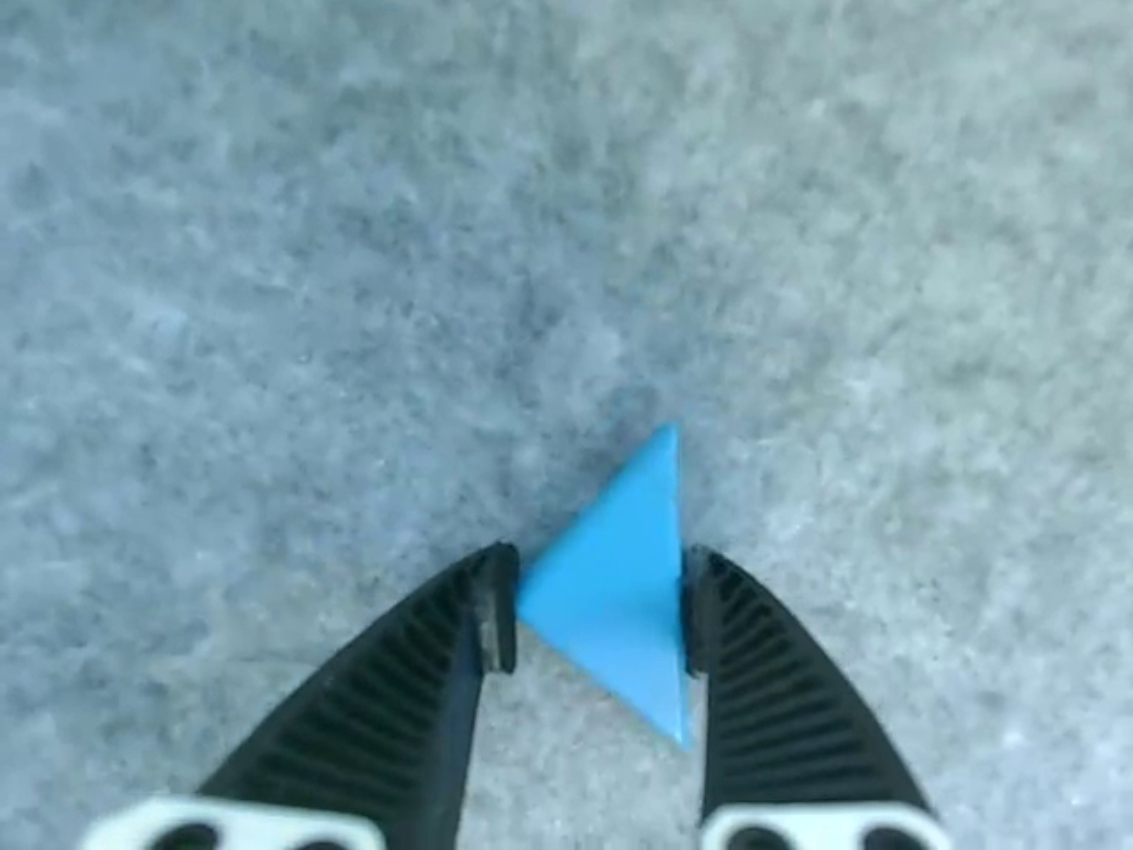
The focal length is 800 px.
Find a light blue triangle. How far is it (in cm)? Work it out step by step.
Position in the image: (624, 533)
Opposite edges: (520, 590), (681, 585)
Apparent size = √((681 - 520)² + (590 - 585)²) = 161 px
Physical size ≈ 2.5 cm
Distance from the camera = focal length × physical size / apparent size = 800 × 2.5 / 161 = 12.4 cm
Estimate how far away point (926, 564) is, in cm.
13.7
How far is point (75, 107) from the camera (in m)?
0.117
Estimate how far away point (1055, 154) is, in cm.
12.4
